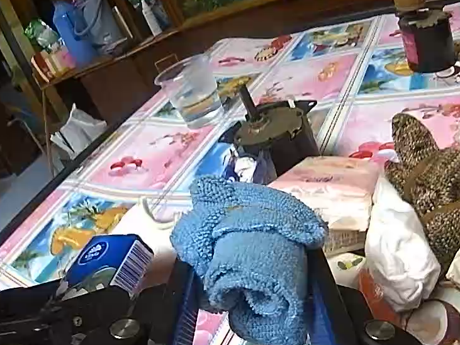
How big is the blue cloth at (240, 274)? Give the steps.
Physical size ≈ 4.7 cm
Opposite edges: (231, 327), (257, 185)
Size in the image = √((257 − 231)² + (327 − 185)²) = 144 px
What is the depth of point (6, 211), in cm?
251.9
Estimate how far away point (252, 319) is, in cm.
10.7
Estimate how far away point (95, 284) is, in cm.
20.6
